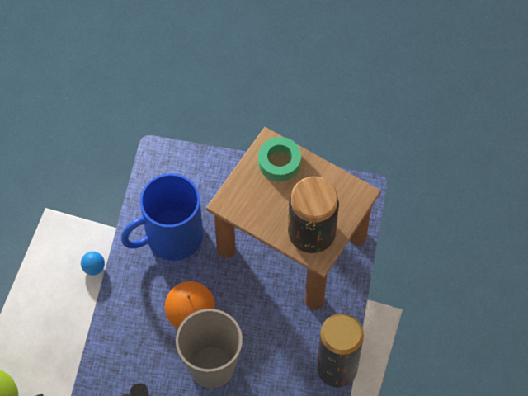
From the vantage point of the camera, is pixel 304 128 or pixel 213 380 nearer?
pixel 213 380

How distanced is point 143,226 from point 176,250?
0.079m

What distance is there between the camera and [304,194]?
157.0 centimetres

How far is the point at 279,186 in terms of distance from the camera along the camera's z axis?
66.58 inches

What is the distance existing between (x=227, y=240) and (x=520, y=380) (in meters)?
0.934

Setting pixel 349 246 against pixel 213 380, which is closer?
pixel 213 380

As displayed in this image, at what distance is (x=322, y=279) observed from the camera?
1670 millimetres

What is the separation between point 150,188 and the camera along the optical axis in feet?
5.699

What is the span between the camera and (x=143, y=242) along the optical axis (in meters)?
1.773

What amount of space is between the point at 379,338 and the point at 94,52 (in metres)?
1.261

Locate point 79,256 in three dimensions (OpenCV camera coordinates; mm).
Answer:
(-251, 80, 1796)

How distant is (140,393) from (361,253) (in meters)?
0.354

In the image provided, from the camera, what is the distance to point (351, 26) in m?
2.812

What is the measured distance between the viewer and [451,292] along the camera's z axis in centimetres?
253.9

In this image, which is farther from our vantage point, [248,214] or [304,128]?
[304,128]

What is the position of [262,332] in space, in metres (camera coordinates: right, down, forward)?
(-0.002, 0.178, 1.746)

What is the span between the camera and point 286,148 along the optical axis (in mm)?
1700
